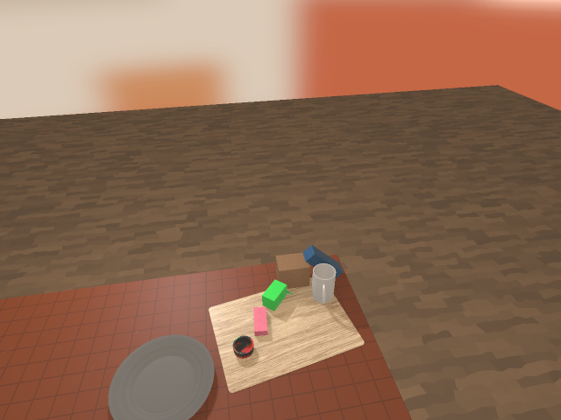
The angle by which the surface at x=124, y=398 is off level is 18 deg.
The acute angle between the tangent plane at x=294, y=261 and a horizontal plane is 0 deg.
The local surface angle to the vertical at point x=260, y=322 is 90 deg.
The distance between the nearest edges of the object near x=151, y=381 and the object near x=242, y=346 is 2 inches.
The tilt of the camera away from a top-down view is 54 deg.
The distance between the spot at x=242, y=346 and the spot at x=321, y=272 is 13 inches.
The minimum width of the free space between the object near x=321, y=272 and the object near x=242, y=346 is 9 inches.
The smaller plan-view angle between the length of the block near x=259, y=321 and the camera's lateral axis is 85 deg.
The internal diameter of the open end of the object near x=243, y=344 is 2 inches.
